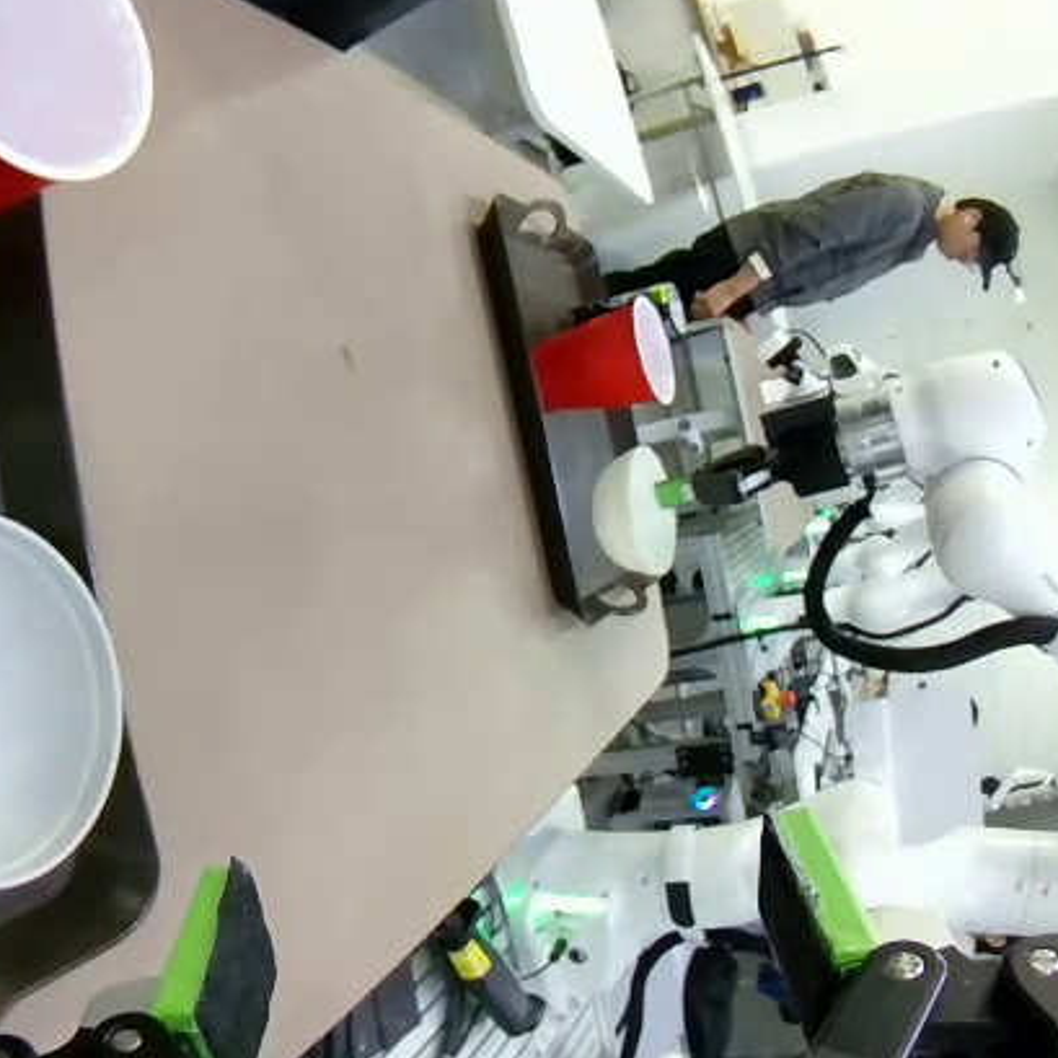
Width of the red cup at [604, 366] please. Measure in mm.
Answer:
79 mm
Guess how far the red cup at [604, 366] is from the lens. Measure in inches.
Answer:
32.0 in
